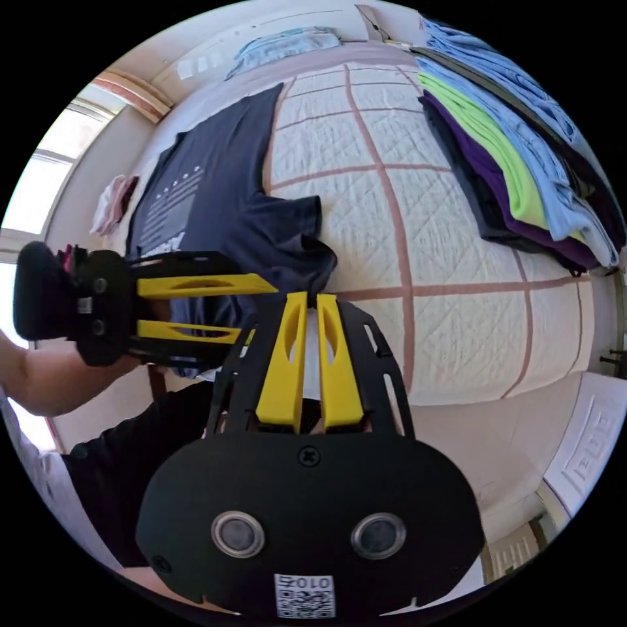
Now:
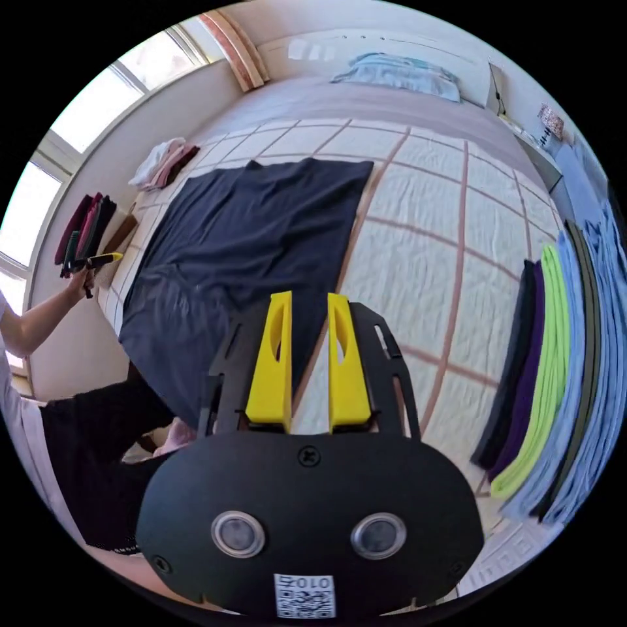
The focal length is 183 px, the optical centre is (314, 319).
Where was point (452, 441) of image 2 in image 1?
[447, 223]
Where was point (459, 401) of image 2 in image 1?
[423, 188]
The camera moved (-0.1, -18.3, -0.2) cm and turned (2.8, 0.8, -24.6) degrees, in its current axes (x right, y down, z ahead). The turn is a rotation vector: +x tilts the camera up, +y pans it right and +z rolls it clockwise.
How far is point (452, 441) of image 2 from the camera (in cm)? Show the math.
Match in image 1: (447, 223)
Lens distortion: too large to triangulate
Depth by eye ≈ 16.2 cm
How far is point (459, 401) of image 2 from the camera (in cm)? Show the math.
Match in image 1: (423, 188)
Lens distortion: too large to triangulate
Depth by eye ≈ 17.2 cm
